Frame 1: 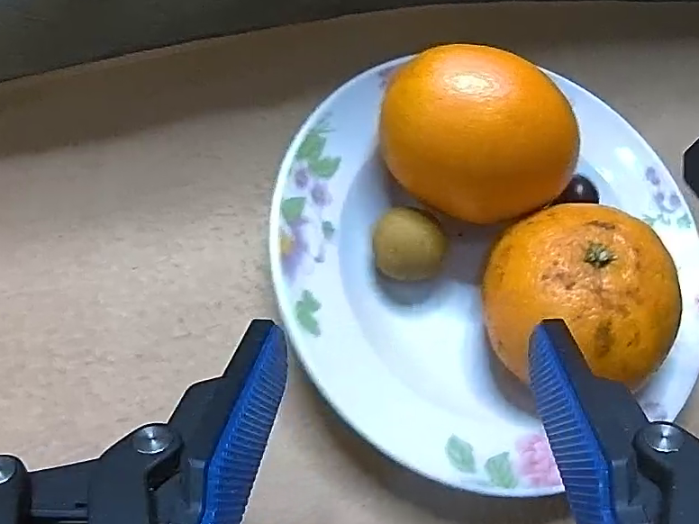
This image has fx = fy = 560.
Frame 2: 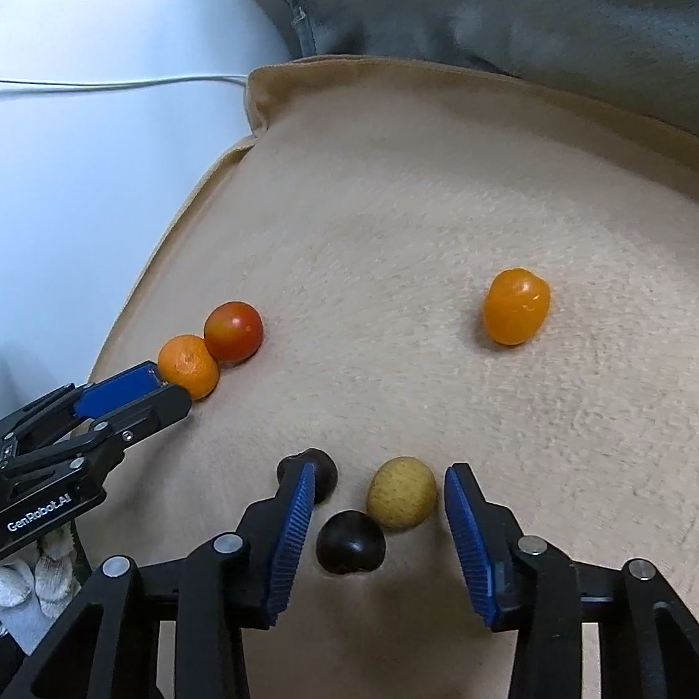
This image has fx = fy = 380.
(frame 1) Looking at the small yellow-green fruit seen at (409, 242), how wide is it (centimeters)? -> approximately 2.6 centimeters
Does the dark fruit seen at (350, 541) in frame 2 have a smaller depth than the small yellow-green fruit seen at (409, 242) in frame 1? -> yes
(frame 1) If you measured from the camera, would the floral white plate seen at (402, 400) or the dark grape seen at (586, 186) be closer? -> the floral white plate
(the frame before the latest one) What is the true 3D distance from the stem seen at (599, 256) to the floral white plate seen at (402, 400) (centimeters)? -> approximately 7.5 centimeters
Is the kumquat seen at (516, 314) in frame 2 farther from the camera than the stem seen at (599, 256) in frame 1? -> no
